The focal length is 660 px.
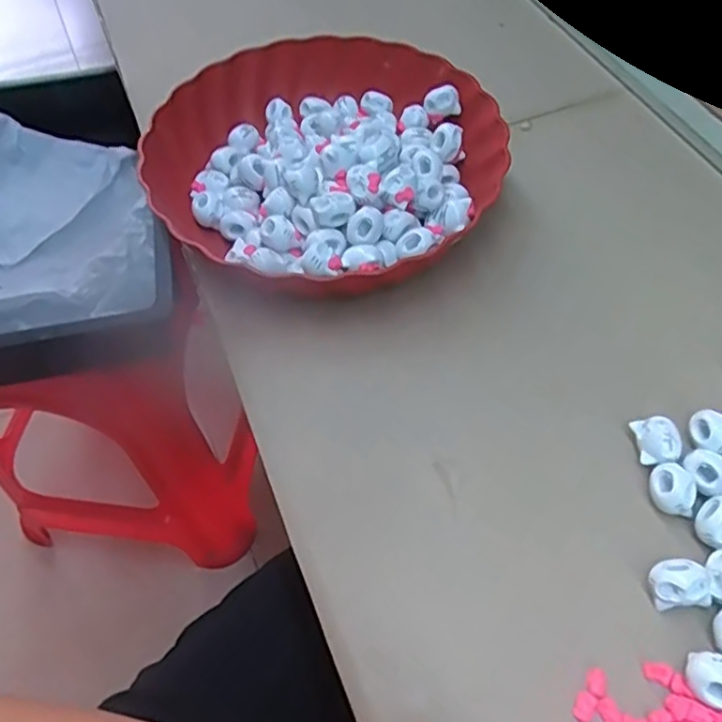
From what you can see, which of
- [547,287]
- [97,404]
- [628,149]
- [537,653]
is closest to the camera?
[537,653]

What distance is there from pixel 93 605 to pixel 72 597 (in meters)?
0.04

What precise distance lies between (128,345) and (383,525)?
1.648 ft

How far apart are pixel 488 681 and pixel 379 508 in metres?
0.10

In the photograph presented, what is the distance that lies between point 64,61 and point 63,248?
1374mm

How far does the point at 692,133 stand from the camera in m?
0.51

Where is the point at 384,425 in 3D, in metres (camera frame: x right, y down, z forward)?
(0.014, 0.037, 0.375)

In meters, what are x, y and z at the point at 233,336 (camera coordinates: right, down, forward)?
(-0.077, -0.015, 0.395)

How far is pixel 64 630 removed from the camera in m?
1.06

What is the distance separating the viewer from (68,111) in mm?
1016

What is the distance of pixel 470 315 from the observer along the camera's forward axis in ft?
1.39

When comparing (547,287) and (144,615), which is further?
(144,615)

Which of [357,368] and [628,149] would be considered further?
[628,149]

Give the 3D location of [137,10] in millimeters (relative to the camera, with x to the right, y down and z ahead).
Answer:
(-235, -369, 693)

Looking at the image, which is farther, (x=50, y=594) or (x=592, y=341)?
(x=50, y=594)

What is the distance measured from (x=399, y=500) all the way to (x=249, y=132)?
0.31 metres

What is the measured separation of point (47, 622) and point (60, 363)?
0.56 m

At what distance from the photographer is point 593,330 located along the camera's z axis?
0.42m

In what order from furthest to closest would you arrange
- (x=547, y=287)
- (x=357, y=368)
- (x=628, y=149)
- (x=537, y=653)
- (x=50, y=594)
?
(x=50, y=594), (x=628, y=149), (x=547, y=287), (x=357, y=368), (x=537, y=653)

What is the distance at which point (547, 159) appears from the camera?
0.50 m

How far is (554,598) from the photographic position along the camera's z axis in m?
0.32

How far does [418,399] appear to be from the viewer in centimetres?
38.5

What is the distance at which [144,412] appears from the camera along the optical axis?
2.846 ft
